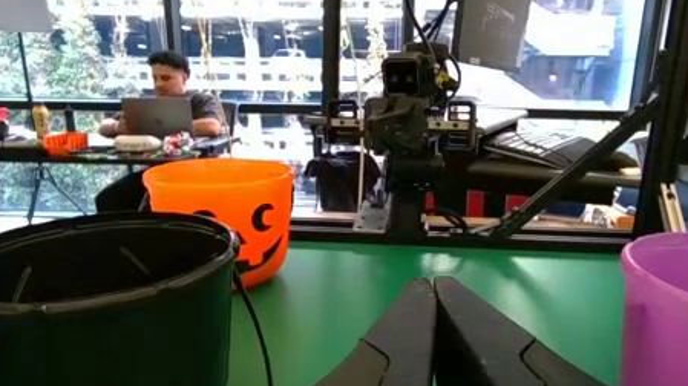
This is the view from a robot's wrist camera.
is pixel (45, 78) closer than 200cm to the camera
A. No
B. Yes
A
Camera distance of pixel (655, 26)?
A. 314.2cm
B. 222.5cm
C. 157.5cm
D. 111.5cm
A
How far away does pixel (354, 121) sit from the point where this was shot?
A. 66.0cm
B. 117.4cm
B
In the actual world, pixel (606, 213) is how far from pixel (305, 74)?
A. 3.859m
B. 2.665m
B
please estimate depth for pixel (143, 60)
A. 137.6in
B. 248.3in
A
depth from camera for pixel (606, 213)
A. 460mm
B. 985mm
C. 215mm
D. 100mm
B
